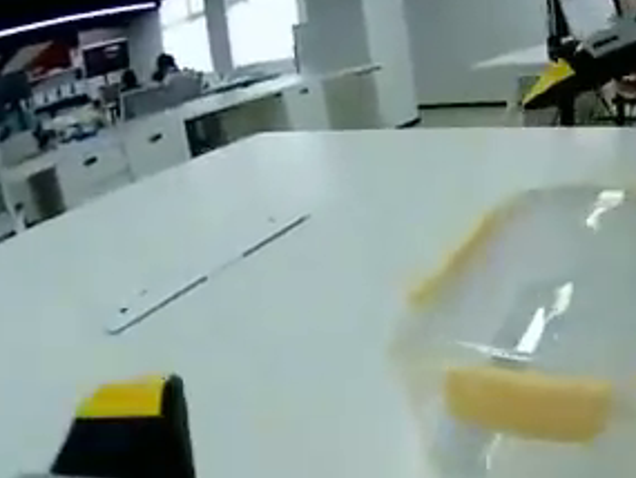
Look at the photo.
From where the camera sits, does the thin flat strip @ x=204, y=275 lie nearer than the point at x=293, y=199? Reply YES or NO. -> YES
how far is it the point at x=117, y=414 to the thin flat strip @ x=204, y=275 -> About 41.1 centimeters
how far away is the point at x=293, y=199 from the point at x=405, y=253 -> About 27.2 centimeters
What's the depth of the point at x=222, y=41 in this frame? -> About 593.4 centimeters
What's the distance to the point at x=405, y=253 from the camera position? -> About 45.0 centimeters
What's the camera's distance to the point at x=628, y=65? -> About 28.3 centimeters
What's the camera depth reading for the point at x=117, y=414? -> About 9.7 centimeters
Depth to the point at x=596, y=43, please. -> About 28.7 centimeters
